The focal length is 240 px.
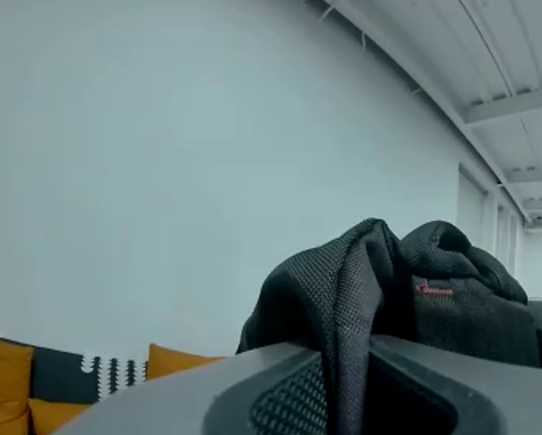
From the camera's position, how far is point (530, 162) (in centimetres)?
181.0

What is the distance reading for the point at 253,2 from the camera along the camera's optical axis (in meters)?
0.99

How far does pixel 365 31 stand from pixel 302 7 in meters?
0.40

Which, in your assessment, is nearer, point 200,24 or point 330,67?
point 200,24

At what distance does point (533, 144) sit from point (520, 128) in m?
0.41

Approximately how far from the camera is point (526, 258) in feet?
9.62

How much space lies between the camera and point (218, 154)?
0.96 meters

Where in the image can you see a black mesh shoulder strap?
[346, 335]

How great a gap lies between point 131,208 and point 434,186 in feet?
6.27

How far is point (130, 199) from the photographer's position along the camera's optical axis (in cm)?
83.2

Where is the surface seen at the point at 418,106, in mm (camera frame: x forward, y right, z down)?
(1535, 1096, -896)

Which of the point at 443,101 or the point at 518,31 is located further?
the point at 443,101

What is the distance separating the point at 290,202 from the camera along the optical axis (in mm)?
1093

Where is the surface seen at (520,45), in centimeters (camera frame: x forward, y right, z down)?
(79.3, 148.3, -115.9)

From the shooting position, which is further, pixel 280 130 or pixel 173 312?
pixel 280 130

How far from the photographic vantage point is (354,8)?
1.04m

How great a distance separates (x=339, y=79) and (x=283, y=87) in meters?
0.39

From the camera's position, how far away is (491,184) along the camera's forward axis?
2215 mm
